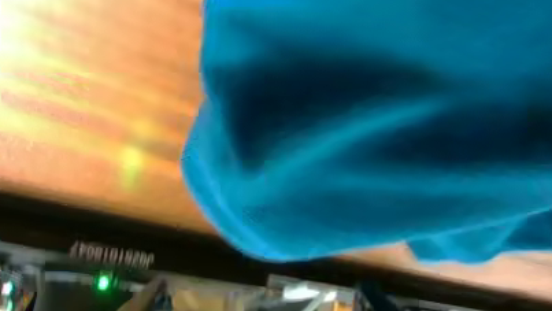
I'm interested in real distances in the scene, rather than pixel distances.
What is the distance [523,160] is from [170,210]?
161 millimetres

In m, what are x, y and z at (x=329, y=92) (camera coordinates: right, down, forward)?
(0.014, -0.016, 0.114)

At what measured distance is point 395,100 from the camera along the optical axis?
4.52 inches

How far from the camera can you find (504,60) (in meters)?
0.100

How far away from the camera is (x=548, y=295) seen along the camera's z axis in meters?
0.351

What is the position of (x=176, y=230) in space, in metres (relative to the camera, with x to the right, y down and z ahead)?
(-0.058, 0.043, 0.255)

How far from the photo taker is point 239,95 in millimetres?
116

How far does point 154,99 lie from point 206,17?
41 mm

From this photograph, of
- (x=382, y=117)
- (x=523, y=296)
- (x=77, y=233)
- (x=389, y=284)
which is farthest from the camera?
(x=523, y=296)

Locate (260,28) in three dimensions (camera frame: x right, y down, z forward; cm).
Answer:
(-0.3, -2.8, 9.6)

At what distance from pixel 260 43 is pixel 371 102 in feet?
0.112

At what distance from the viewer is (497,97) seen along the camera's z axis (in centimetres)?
11.2

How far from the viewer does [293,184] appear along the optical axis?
0.473ft

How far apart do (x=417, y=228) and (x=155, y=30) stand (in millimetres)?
109

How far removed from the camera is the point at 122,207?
0.232 meters

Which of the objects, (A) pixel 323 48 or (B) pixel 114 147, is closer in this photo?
(A) pixel 323 48

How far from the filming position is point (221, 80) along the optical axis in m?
0.112

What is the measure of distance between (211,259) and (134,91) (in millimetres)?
165

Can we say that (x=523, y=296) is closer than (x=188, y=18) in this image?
No

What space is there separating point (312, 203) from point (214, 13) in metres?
0.080

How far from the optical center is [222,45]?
102 mm

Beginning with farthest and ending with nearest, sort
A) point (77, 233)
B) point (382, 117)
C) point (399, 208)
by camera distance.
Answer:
point (77, 233) → point (399, 208) → point (382, 117)

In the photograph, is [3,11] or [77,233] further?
[77,233]
